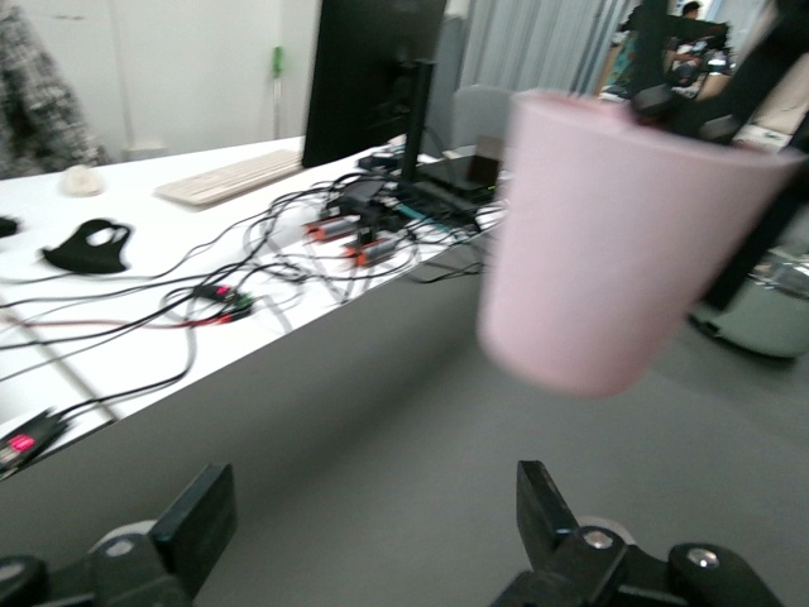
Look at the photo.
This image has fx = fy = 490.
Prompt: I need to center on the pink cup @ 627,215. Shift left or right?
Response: right

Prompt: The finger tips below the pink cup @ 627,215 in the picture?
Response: yes

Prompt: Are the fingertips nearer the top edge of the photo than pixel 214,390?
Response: no

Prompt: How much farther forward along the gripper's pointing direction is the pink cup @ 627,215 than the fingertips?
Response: roughly 12 millimetres

